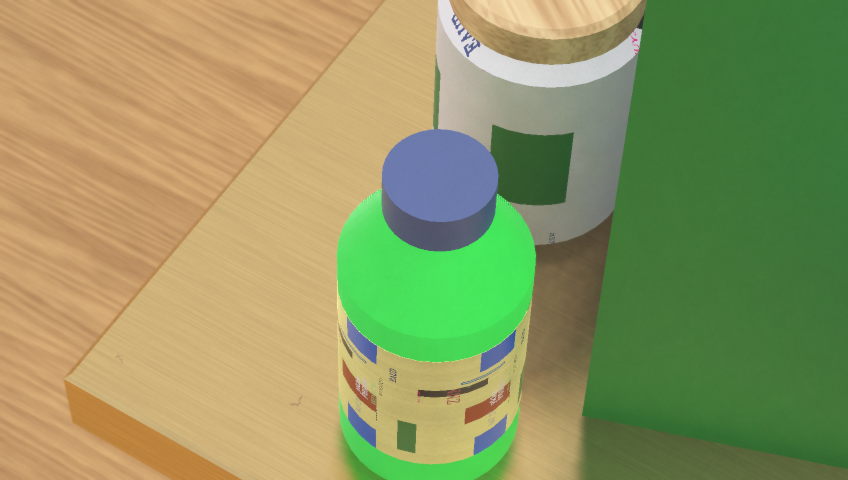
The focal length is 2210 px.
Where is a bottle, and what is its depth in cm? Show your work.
Pixel: (433, 313)
Opposite edges: (337, 304), (531, 304)
Size in pixels = 531 - 337 = 194 px
Real size ≈ 5.3 cm
Distance = focal length · real size / size in pixels = 2210 · 5.3 / 194 = 60.4 cm
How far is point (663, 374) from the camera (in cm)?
63.7
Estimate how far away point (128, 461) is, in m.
1.696
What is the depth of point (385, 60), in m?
0.744
